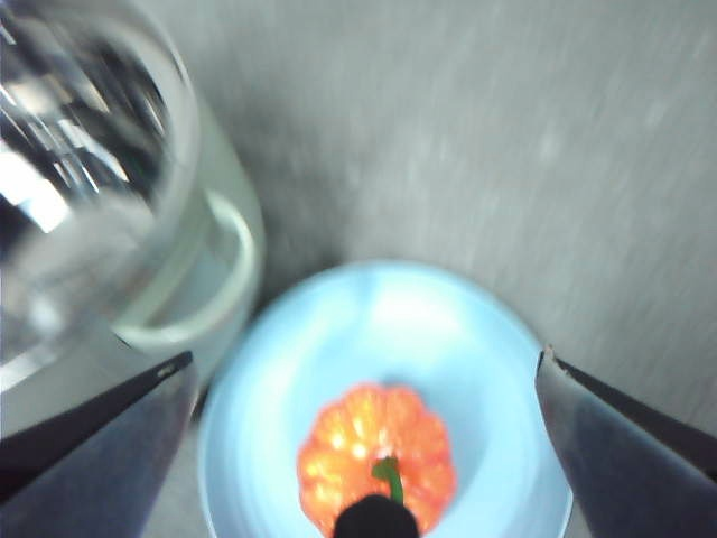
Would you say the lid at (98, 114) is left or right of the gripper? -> left
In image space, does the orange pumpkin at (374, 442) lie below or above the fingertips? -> below
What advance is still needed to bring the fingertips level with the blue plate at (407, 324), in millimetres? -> 170 millimetres
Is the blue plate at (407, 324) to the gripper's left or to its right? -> right
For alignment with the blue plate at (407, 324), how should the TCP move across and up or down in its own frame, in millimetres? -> 26 millimetres right and 77 millimetres down
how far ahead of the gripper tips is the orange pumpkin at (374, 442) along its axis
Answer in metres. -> 0.077 metres
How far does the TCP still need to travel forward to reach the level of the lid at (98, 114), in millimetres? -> 218 millimetres
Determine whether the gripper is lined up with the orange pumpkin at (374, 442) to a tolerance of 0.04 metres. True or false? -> false
